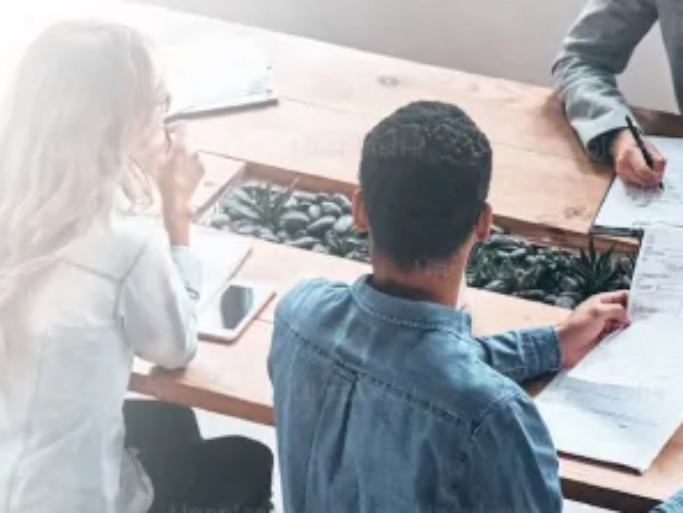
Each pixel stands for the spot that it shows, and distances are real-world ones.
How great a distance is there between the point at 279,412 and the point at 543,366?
50cm

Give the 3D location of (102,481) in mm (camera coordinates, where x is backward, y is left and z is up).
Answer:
(-2912, 261, -247)

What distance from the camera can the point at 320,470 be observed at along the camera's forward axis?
258 cm

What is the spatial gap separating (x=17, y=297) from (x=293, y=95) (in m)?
1.09

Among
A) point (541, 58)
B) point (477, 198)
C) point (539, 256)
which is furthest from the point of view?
point (541, 58)

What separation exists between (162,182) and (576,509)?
1.08 metres

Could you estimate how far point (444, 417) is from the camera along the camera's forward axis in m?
2.43

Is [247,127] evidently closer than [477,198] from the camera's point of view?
No

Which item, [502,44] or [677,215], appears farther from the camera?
[502,44]

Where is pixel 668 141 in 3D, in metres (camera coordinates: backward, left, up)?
(-3.64, -0.42, 0.15)

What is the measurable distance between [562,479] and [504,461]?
448 mm

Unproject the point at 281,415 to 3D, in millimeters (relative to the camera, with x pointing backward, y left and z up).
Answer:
(-2619, 60, -155)

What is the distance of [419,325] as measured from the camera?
8.01ft

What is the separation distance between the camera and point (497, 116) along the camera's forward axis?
3728 mm

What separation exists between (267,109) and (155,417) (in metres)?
0.64

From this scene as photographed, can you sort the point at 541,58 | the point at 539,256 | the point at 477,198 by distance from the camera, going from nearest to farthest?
1. the point at 477,198
2. the point at 539,256
3. the point at 541,58

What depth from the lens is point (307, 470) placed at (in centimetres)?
259

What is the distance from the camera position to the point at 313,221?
11.3 feet

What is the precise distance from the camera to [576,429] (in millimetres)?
2938

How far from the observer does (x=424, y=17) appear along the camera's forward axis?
506 centimetres

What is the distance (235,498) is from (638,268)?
0.55 meters

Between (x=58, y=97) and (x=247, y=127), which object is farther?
(x=247, y=127)

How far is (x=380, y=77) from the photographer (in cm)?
384
